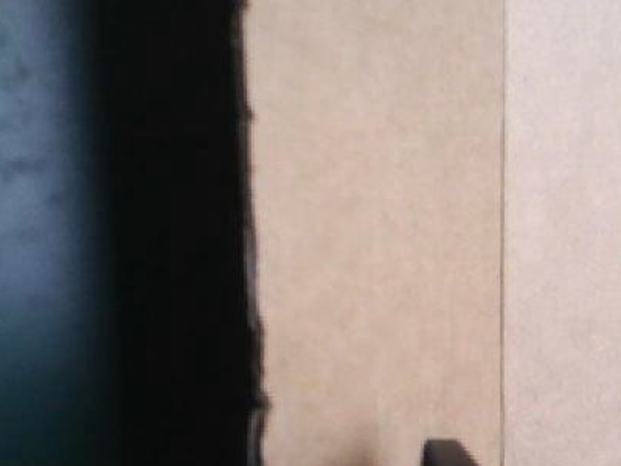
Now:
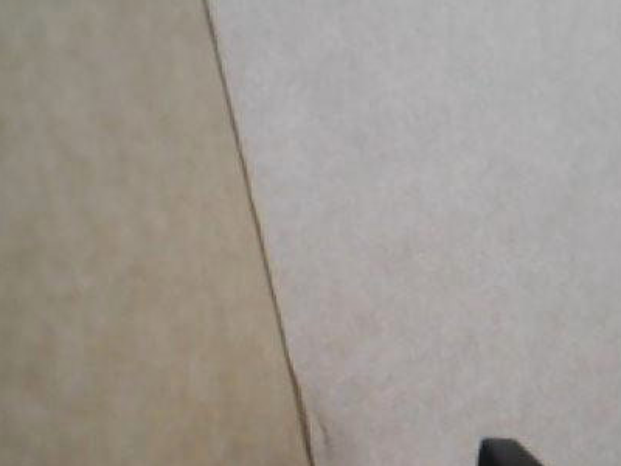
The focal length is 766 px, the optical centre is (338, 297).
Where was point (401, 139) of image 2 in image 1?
[599, 246]
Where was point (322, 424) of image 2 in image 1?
[513, 450]
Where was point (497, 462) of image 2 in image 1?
on the gripper
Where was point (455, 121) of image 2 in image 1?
out of view
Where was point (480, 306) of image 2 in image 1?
out of view
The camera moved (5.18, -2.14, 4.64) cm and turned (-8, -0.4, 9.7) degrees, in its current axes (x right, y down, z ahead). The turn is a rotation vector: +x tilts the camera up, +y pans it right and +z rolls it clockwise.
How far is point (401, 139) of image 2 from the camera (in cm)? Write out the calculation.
Same point in image 1: (599, 246)
Lens distortion: small
Without the rotation = (599, 246) rotated by (8, 0.4, -9.7) degrees = (589, 92)
Shift in x = 589 - 401 = 188 px
Pixels from centre = 589 - 338 = 251 px
Depth = (focal length · move right - pixels from centre · move ahead) / shift = (766 · 5.18 - 251 · 4.64) / 188 = (3967.88 - 1164.64) / 188 = 2803.24 / 188 = 14.9 cm
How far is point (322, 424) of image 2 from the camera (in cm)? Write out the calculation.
Same point in image 1: (513, 450)
Lens distortion: small
Without the rotation = (513, 450) rotated by (8, 0.4, -9.7) degrees = (530, 310)
Shift in x = 530 - 322 = 208 px
Pixels from centre = 530 - 338 = 192 px
Depth = (focal length · move right - pixels from centre · move ahead) / shift = (766 · 5.18 - 192 · 4.64) / 208 = (3967.88 - 890.88) / 208 = 3077 / 208 = 14.8 cm
